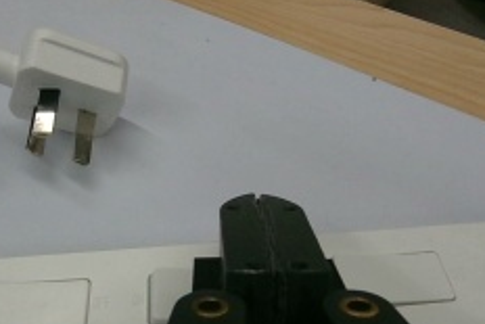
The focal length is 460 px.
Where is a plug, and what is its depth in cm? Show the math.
Position in the image: (70, 84)
Edges: (13, 82), (116, 116)
Size in pixels = sqrt((116 - 13)^2 + (116 - 82)^2) = 108 px
Real size: about 3.5 cm
Depth = focal length * real size / size in pixels = 460 * 3.5 / 108 = 14.9 cm
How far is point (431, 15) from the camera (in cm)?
138.7
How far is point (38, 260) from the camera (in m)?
0.12
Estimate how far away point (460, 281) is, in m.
0.11
